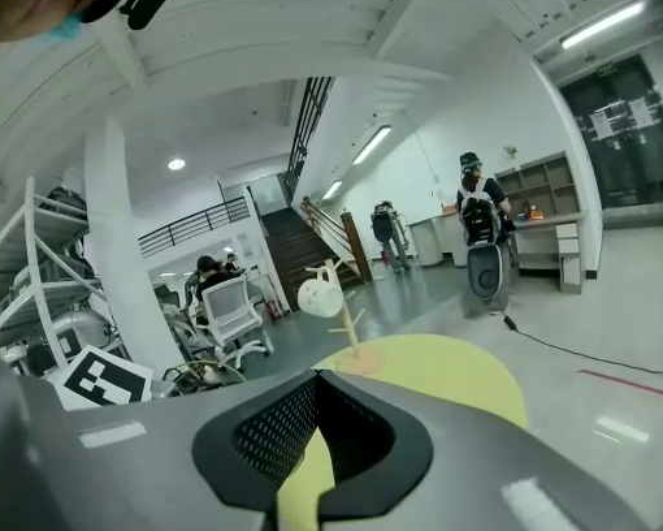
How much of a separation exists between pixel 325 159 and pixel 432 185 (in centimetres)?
194.7

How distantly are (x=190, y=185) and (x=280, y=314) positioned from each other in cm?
660.5

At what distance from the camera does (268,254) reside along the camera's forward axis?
2.98 m

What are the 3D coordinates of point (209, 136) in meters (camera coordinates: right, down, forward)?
(-3.938, -4.343, 5.241)

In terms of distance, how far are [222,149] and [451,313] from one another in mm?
7908

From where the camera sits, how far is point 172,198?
586.6cm

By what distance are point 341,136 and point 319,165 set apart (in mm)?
920

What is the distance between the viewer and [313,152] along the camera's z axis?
3.44m

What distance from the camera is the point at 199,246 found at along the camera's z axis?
20.238 feet

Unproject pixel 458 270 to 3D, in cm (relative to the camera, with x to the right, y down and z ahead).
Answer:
(167.6, 4.4, 237.4)

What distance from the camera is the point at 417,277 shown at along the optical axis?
2.72 metres

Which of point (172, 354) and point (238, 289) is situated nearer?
point (172, 354)

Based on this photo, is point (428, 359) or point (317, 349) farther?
point (317, 349)

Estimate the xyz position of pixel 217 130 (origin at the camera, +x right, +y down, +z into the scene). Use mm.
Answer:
(-3635, -4455, 5204)

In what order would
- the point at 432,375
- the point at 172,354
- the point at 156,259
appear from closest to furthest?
the point at 432,375
the point at 172,354
the point at 156,259

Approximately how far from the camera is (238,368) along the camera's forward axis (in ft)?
5.04

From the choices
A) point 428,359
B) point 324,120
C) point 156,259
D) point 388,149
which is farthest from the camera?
point 156,259

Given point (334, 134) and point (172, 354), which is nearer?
point (172, 354)

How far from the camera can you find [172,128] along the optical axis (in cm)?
407.4

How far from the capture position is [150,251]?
219.93 inches

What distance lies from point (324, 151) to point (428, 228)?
2.13 metres

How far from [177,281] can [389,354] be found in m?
8.19

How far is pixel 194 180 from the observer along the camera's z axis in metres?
6.13
